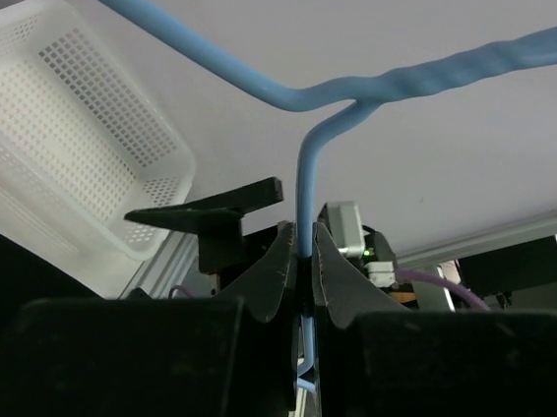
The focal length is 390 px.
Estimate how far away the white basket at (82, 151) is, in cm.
61.3
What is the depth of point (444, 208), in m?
0.722
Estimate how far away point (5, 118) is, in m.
0.535
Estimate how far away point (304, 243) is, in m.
0.117
